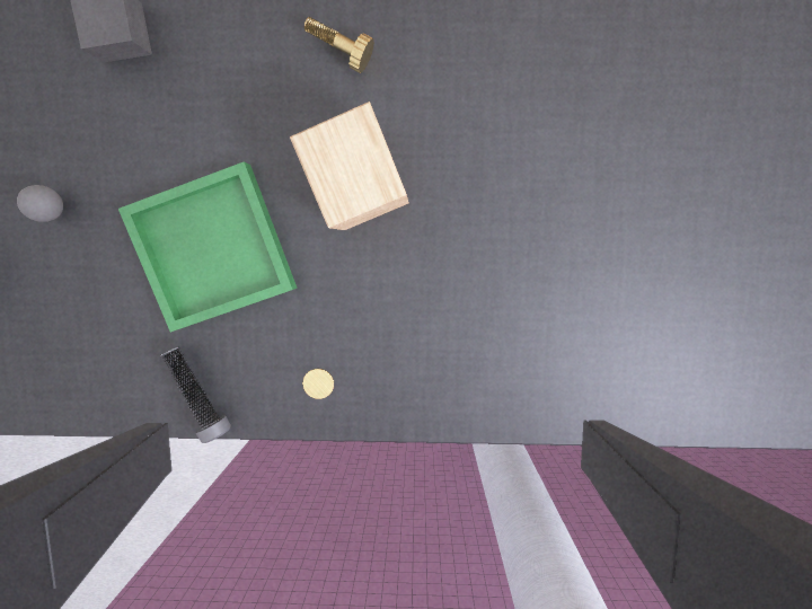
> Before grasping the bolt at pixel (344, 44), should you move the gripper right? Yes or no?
No
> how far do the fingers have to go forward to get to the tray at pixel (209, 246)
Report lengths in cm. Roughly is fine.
24 centimetres in the pointing direction.
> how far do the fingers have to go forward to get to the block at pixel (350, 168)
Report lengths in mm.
That'd be 171 millimetres.
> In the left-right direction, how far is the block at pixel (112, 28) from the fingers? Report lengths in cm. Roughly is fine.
Estimate: 19 centimetres left.
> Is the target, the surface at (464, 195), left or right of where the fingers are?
The surface at (464, 195)? right.
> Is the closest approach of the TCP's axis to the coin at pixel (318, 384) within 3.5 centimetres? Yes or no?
No
